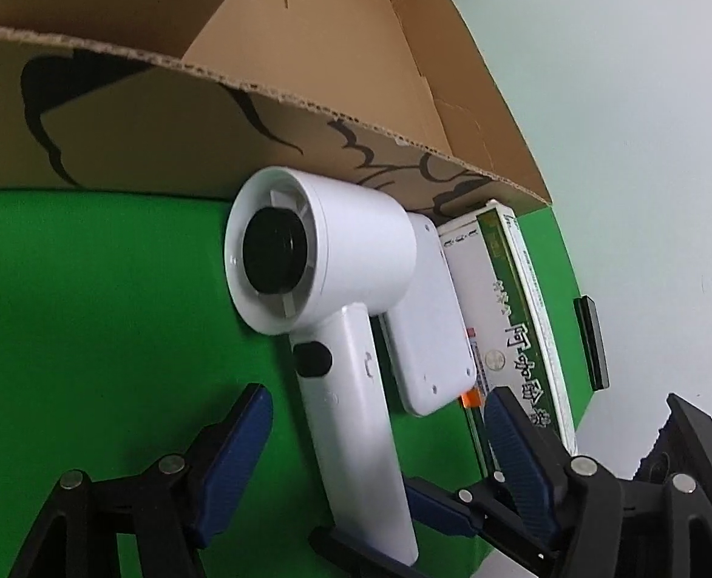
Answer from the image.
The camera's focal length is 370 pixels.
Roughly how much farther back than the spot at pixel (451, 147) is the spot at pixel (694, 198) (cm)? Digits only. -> 13.3
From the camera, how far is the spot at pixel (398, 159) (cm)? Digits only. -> 14.5
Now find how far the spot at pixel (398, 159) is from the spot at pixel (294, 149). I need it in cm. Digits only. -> 4.5
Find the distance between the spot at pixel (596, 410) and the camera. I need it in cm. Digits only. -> 61.3
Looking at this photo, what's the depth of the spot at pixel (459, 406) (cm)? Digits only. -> 22.9
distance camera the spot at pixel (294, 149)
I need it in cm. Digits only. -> 12.2
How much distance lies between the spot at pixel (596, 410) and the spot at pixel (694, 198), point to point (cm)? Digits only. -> 46.8
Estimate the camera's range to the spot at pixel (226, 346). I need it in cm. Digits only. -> 13.6
